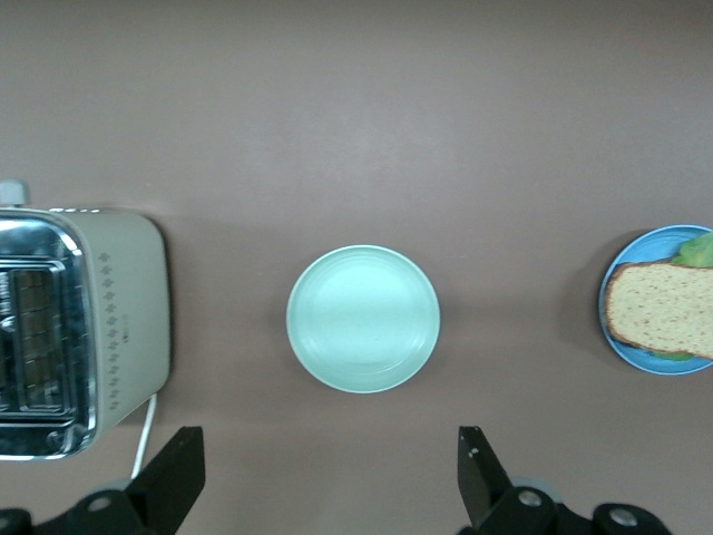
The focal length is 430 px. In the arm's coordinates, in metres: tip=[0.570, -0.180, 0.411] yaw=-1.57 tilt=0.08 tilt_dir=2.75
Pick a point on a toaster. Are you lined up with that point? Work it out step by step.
Toaster: pixel (85, 323)
Spot straight below the gripper: (361, 270)
Error right in the picture ≈ -0.263 m
Error up in the picture ≈ -0.021 m
Picture right, in the arm's axes = (cos(yaw), sin(yaw)) = (cos(-1.57), sin(-1.57)) = (0.001, -1.000)
Picture up, in the arm's axes = (-sin(yaw), cos(yaw)) = (1.000, 0.001)
Move = error right * picture right + error up * picture up = -0.263 * (0.001, -1.000) + (-0.021) * (1.000, 0.001) = (-0.021, 0.263) m
Goal = tip + move = (0.570, -0.180) + (-0.021, 0.263) = (0.549, 0.083) m
Distance to move = sqrt((-0.021)^2 + 0.263^2) = 0.264 m
Lined up (within 0.02 m)? 0.264 >= 0.02, so no
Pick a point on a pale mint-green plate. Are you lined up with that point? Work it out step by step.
Pale mint-green plate: pixel (362, 307)
Spot straight below the gripper: (361, 270)
Error right in the picture ≈ 0.000 m
Error up in the picture ≈ -0.049 m
Picture right, in the arm's axes = (cos(yaw), sin(yaw)) = (cos(-1.57), sin(-1.57)) = (0.001, -1.000)
Picture up, in the arm's axes = (-sin(yaw), cos(yaw)) = (1.000, 0.001)
Move = error right * picture right + error up * picture up = 0.000 * (0.001, -1.000) + (-0.049) * (1.000, 0.001) = (-0.049, 0.000) m
Goal = tip + move = (0.570, -0.180) + (-0.049, 0.000) = (0.521, -0.180) m
Distance to move = sqrt((-0.049)^2 + 0.000^2) = 0.049 m
Lined up (within 0.02 m)? 0.049 >= 0.02, so no
